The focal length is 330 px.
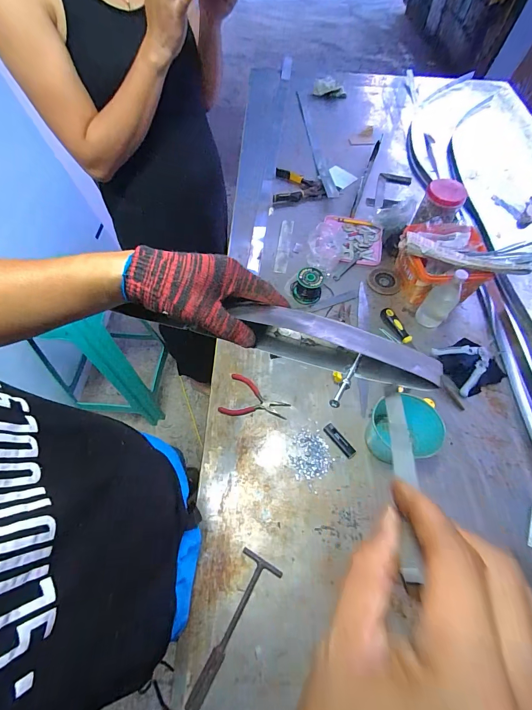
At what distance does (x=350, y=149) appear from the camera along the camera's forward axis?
1340mm

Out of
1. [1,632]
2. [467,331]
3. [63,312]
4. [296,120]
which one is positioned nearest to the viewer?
[1,632]

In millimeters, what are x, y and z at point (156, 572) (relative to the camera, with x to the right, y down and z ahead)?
(-119, 236, 358)

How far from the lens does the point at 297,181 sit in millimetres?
1157

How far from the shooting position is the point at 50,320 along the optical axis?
0.341 meters

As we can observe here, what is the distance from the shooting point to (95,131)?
630 mm

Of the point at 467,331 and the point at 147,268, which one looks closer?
the point at 147,268

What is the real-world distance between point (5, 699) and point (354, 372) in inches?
12.27

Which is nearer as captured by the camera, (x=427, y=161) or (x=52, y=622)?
(x=52, y=622)

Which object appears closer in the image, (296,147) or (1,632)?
(1,632)

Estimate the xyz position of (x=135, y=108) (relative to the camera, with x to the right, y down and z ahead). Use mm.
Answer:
(-242, -459, 614)

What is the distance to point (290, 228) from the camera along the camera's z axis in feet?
3.492

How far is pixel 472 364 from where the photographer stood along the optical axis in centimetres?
79.9

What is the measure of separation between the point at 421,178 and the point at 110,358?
4.170 feet

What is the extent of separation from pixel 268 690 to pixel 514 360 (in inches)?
33.48

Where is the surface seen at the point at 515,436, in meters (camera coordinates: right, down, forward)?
(0.555, 0.182, 0.735)

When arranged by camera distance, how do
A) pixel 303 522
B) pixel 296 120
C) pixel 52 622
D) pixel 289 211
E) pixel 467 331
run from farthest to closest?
pixel 296 120 → pixel 289 211 → pixel 467 331 → pixel 303 522 → pixel 52 622

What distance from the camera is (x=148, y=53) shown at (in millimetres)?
554

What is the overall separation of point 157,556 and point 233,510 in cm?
30.2

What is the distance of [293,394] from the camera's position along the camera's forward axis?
76.6 cm

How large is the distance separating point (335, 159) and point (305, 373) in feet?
3.433

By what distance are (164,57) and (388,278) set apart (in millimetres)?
706

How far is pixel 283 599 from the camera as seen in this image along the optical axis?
57.9cm
